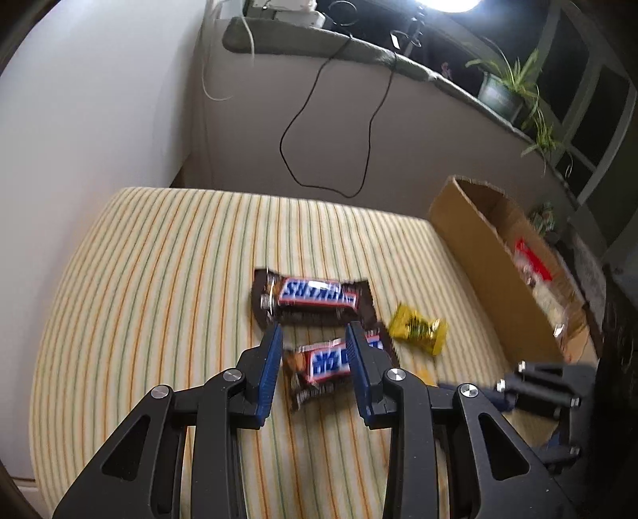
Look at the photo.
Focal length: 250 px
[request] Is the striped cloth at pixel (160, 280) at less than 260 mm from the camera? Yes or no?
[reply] Yes.
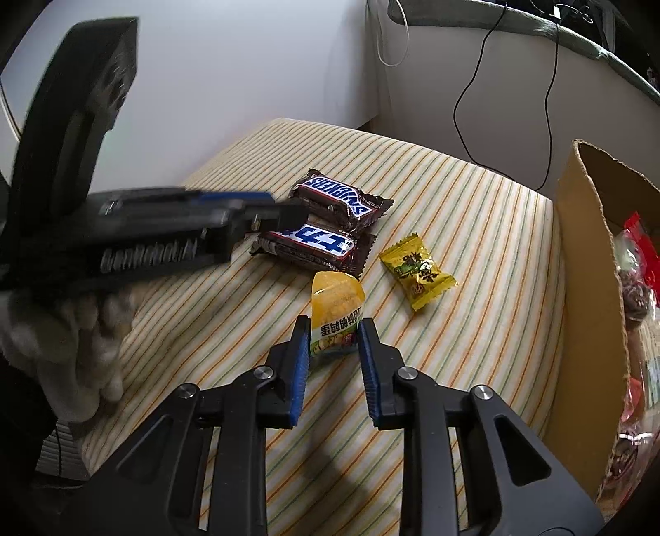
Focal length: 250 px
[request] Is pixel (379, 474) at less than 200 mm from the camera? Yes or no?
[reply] Yes.
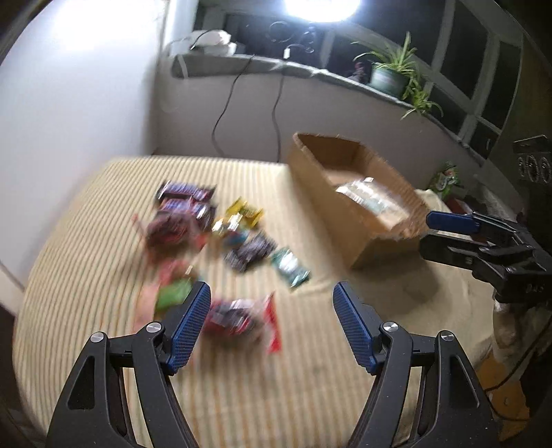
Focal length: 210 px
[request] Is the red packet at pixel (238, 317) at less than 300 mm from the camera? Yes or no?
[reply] Yes.
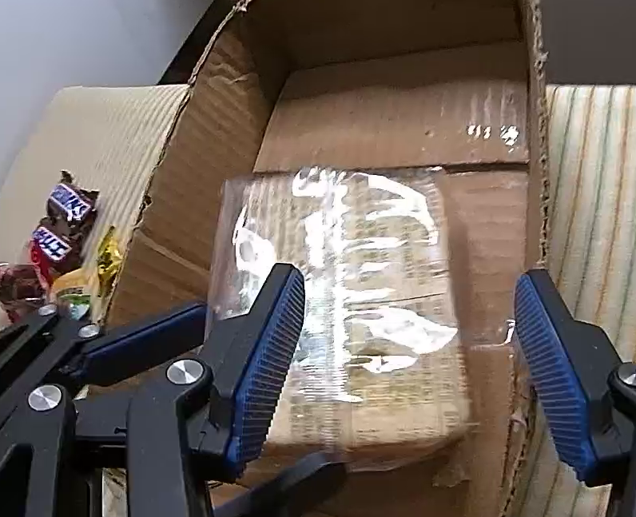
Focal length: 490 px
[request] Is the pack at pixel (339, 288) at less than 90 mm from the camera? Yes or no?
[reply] No.
